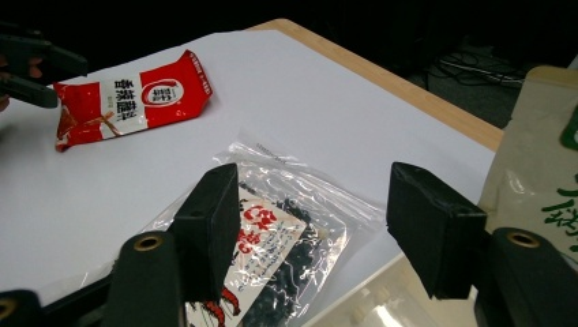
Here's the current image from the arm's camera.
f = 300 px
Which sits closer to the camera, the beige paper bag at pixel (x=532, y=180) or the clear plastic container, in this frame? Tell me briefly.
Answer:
The beige paper bag.
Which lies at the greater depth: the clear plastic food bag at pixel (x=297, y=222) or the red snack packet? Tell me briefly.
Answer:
I think the red snack packet.
